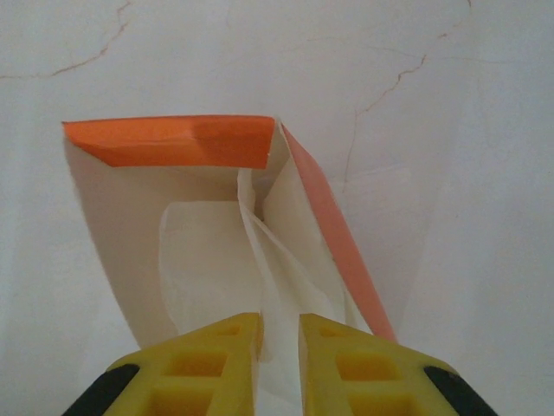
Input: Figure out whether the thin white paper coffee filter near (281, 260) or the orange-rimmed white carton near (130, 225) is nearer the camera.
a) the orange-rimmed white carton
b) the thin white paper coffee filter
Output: a
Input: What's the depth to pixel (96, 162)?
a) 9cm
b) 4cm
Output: a
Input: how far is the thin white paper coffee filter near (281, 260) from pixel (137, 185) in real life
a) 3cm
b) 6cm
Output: b
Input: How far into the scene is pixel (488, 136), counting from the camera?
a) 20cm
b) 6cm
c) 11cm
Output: a
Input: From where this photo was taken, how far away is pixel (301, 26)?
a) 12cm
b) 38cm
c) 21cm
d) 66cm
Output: c
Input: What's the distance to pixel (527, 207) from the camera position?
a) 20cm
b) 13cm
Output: a
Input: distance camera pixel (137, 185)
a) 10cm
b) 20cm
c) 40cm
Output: a
